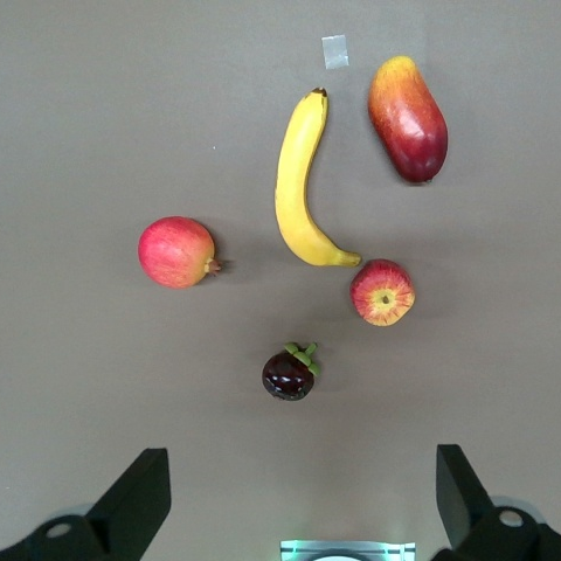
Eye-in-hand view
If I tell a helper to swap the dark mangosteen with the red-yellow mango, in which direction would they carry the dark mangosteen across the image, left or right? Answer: right
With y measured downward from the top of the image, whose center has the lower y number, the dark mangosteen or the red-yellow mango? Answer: the red-yellow mango
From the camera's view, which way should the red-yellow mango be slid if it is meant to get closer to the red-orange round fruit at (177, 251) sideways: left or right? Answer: left
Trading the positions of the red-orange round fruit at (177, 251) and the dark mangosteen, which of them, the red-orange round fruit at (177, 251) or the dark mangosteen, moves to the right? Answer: the red-orange round fruit
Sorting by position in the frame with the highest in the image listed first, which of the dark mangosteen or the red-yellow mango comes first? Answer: the red-yellow mango
